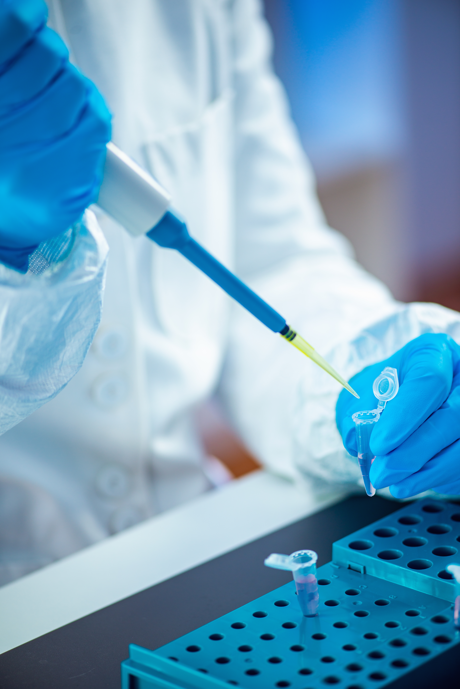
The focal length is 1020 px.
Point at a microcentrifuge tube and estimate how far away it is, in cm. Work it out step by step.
Pixel: (369, 421)
Endpoints: (365, 491), (387, 366)
Apparent size = √((387 - 365)² + (491 - 366)²) = 127 px
Actual size ≈ 5.8 cm
Distance from the camera = focal length × actual size / apparent size = 1020 × 5.8 / 127 = 46.6 cm
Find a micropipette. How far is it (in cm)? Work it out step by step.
Pixel: (174, 233)
Endpoints: (105, 169), (358, 396)
Apparent size = √((358 - 105)² + (396 - 169)²) = 340 px
Actual size ≈ 14.9 cm
Distance from the camera = focal length × actual size / apparent size = 1020 × 14.9 / 340 = 44.7 cm
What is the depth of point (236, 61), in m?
0.66
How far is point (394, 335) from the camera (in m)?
0.54
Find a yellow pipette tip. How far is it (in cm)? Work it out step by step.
Pixel: (316, 357)
Endpoints: (287, 332), (359, 397)
Apparent size = √((359 - 287)² + (397 - 332)²) = 97 px
Actual size ≈ 4.7 cm
Distance from the camera = focal length × actual size / apparent size = 1020 × 4.7 / 97 = 49.4 cm
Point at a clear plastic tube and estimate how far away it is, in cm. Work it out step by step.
Pixel: (363, 444)
Endpoints: (364, 411), (368, 495)
Apparent size = √((368 - 364)² + (495 - 411)²) = 84 px
Actual size ≈ 3.8 cm
Distance from the camera = focal length × actual size / apparent size = 1020 × 3.8 / 84 = 46.1 cm
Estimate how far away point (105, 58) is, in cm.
55.5
